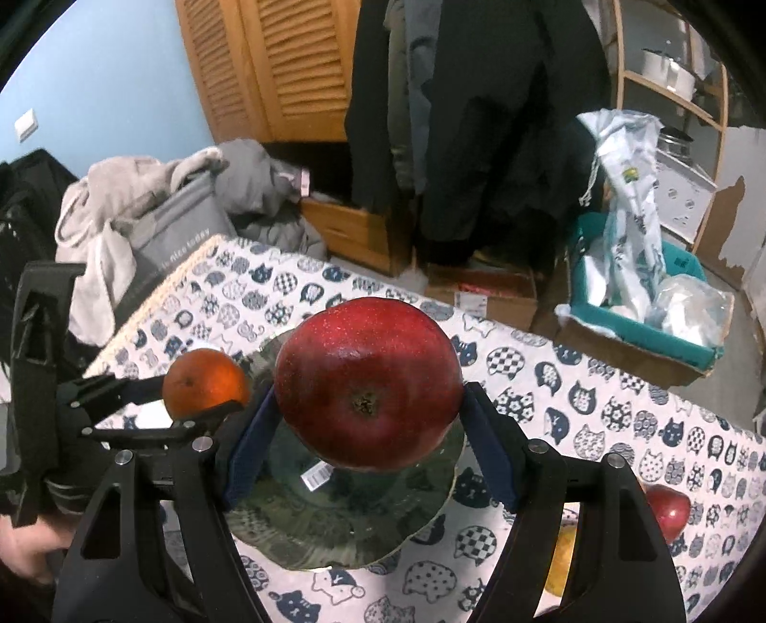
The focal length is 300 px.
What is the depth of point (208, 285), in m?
0.434
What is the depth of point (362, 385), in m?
0.095
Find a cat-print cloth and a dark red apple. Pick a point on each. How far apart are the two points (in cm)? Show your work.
Cat-print cloth: pixel (238, 293), depth ≈ 41.8 cm
Dark red apple: pixel (368, 379), depth ≈ 9.4 cm
Offset in the image plane ≈ 20.6 cm
Depth offset = 41.8 − 9.4 = 32.4 cm
Straight-line distance = √(offset in the image plane² + depth offset²) = √(20.6² + 32.4²) = 38.4 cm
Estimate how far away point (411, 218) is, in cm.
81.5
